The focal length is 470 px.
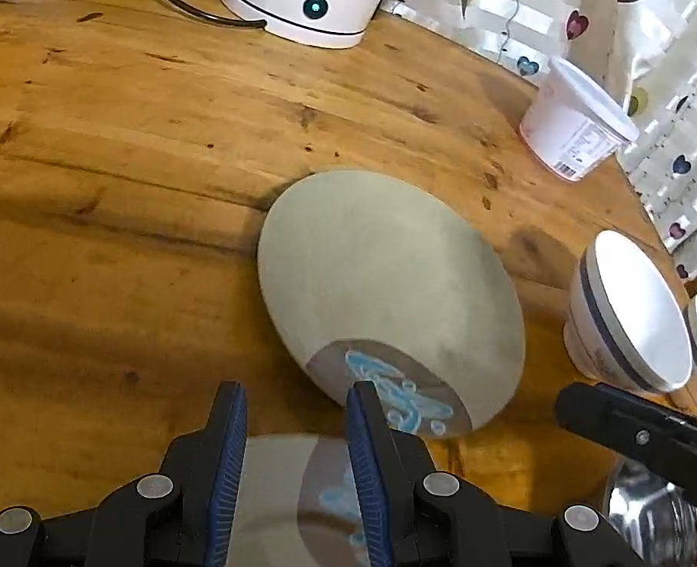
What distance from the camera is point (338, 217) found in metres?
0.235

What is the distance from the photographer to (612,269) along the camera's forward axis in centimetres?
27.5

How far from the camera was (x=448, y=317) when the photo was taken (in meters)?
0.242

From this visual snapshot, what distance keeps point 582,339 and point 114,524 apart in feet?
0.852

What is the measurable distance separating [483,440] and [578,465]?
0.079 meters

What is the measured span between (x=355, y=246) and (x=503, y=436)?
12.6 cm

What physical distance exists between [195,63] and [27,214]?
166 millimetres

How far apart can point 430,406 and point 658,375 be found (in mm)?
144

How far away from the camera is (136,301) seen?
0.178 metres

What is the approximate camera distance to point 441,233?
0.265m

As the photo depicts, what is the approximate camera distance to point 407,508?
0.250 ft

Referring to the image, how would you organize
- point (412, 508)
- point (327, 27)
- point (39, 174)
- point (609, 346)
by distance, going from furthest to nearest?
1. point (327, 27)
2. point (609, 346)
3. point (39, 174)
4. point (412, 508)

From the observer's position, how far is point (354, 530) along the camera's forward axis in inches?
6.00

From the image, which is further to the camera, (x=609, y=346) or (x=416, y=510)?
(x=609, y=346)

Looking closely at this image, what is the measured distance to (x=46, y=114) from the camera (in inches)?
8.07

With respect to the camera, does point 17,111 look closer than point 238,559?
No

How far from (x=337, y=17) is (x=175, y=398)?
12.95 inches

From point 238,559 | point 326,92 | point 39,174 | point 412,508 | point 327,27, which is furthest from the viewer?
point 327,27

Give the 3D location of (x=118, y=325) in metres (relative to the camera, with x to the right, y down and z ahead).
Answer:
(-0.090, 0.017, 0.169)

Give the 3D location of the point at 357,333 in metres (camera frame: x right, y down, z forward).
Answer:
(0.004, 0.022, 0.208)

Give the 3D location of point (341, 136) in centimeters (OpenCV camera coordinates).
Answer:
(-0.3, -9.7, 30.1)

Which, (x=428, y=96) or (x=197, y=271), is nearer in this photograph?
(x=197, y=271)

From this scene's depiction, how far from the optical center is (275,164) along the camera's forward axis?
0.847 feet
